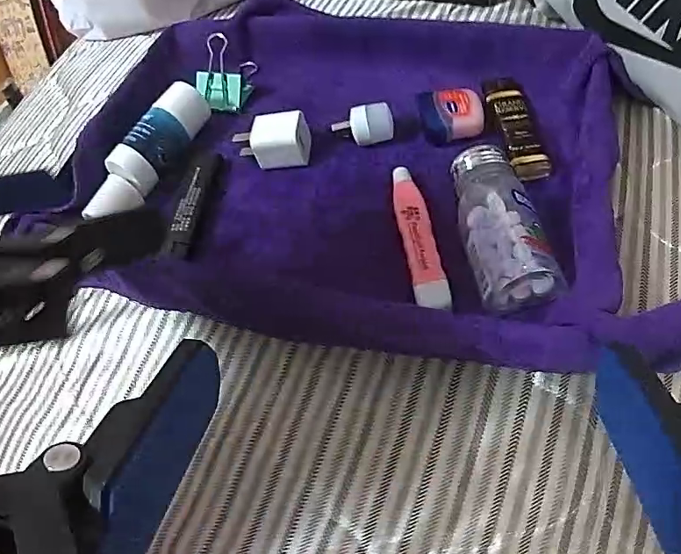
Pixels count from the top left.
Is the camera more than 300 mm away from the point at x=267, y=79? yes
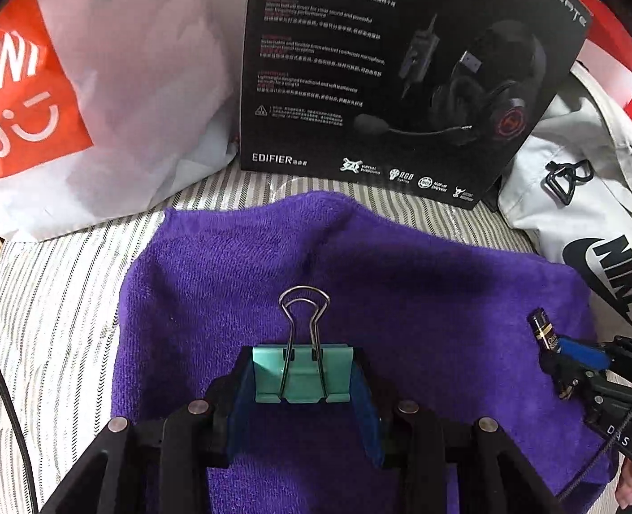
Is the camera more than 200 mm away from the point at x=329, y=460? no
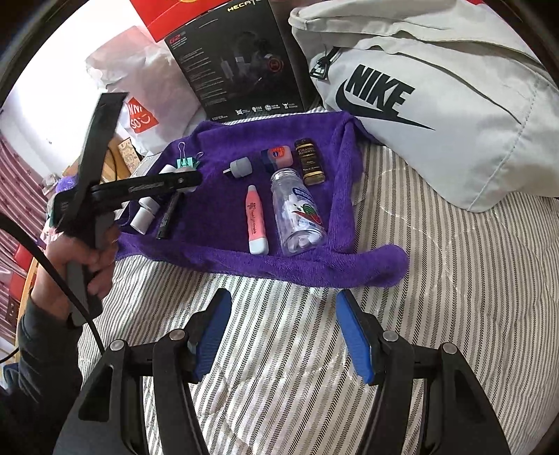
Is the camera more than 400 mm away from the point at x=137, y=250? no
